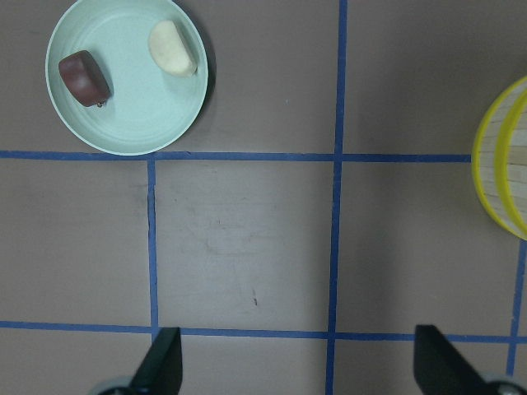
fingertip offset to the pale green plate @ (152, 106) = Left: 15.6 cm / up: 14.0 cm / forward: 33.8 cm
